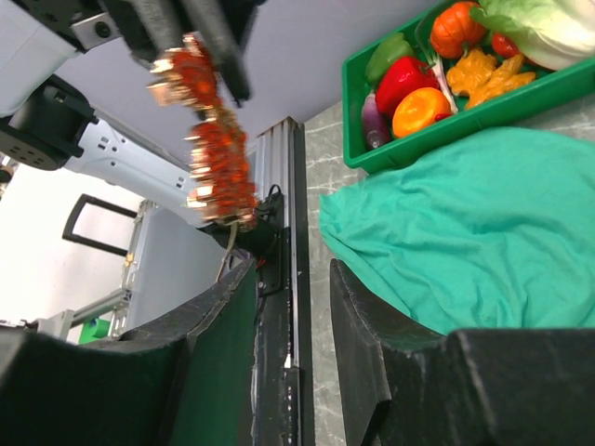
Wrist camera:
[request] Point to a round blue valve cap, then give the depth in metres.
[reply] Not visible
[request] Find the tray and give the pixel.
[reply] <446, 133>
